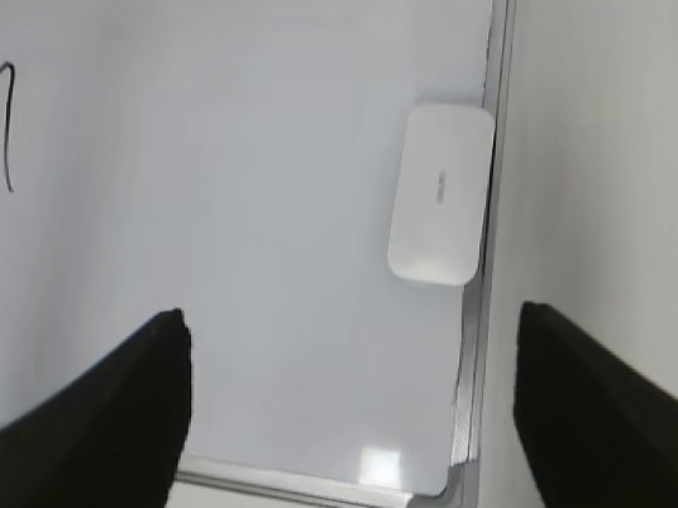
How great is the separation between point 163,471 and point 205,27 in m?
0.470

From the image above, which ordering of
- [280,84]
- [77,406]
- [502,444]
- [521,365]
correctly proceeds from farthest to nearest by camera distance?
[280,84] → [502,444] → [521,365] → [77,406]

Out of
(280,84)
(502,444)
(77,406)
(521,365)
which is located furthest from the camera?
(280,84)

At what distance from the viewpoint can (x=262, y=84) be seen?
1.620 feet

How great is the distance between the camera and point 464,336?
0.425m

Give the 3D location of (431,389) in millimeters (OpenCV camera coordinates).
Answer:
(63, 91, 422)

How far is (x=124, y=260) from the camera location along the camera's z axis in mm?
487

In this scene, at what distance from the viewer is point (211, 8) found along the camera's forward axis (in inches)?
20.24

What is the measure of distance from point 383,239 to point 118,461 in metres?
0.373

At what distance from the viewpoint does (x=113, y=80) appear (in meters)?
0.517

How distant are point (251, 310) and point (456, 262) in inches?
6.05

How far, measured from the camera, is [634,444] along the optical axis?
3.04 inches

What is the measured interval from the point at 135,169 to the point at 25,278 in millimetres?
120

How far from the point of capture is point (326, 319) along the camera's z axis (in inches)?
17.72

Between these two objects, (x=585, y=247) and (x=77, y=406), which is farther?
(x=585, y=247)

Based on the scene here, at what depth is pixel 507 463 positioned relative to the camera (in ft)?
1.369

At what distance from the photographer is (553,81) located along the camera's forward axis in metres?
0.457

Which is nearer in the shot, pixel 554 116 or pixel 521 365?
pixel 521 365

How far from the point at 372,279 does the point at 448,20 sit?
21.2 centimetres

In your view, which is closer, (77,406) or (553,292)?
(77,406)

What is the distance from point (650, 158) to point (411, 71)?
18.5 centimetres

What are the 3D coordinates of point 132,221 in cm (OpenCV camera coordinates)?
(-16.2, -2.6, 49.2)

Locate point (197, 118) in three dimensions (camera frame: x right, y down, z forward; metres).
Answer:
(-0.113, -0.109, 0.498)
